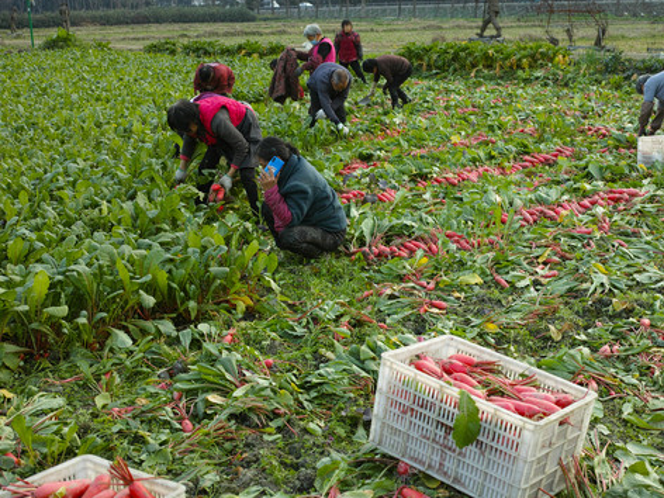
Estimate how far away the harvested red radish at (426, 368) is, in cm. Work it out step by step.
Opposite edges: (412, 362), (443, 376)
True size: about 16.3 cm
Size in the image = sqrt((443 - 412)^2 + (376 - 362)^2) = 34 px
Focal length: about 700 px
Distance from the camera = focal length * true size / size in the image = 700 * 16.3 / 34 = 335.6 cm
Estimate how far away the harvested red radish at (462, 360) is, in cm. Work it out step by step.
Opposite edges: (450, 355), (475, 364)
True size: about 13.5 cm
Size in the image = sqrt((475 - 450)^2 + (364 - 355)^2) = 27 px
Distance from the camera = focal length * true size / size in the image = 700 * 13.5 / 27 = 350.0 cm
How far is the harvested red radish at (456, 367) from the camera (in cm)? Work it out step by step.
Opposite edges: (441, 366), (468, 366)
True size: about 13.2 cm
Size in the image = 468 - 441 = 27 px
Distance from the camera = focal length * true size / size in the image = 700 * 13.2 / 27 = 342.2 cm
